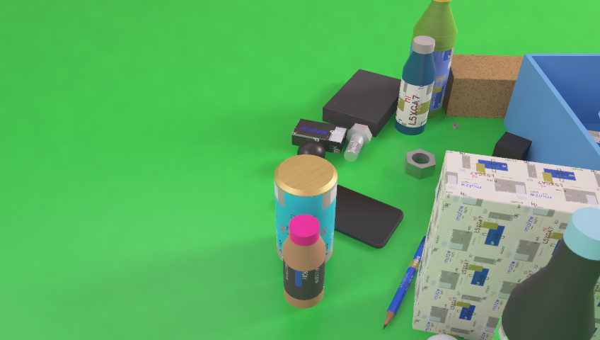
(1) Are the camera and the spot at pixel <484, 156> separated by more than 21 centimetres? True or false?
Solution: true
(2) Compute the norm of the vector from the spot at pixel <424, 313> to the pencil near <405, 284>. Round it. Don't use digits.
Solution: six centimetres
(3) Estimate the distance between the camera and the can near <306, 196>. Round it. Don't use digits.
Solution: fifty-one centimetres
(4) Measure the nut near <419, 163> to the spot at pixel <550, 125>, straight line. Round it. Don't use digits.
Solution: seventeen centimetres
(5) i need the depth for the nut near <419, 163>
Round it. Don't use digits.
Solution: seventy centimetres
(6) the spot at pixel <335, 108> further from lens than the pencil near <405, 284>
True or false?
Solution: true
(7) The spot at pixel <539, 87> vs the spot at pixel <424, 313>, which is nearer the lens?
Solution: the spot at pixel <424, 313>
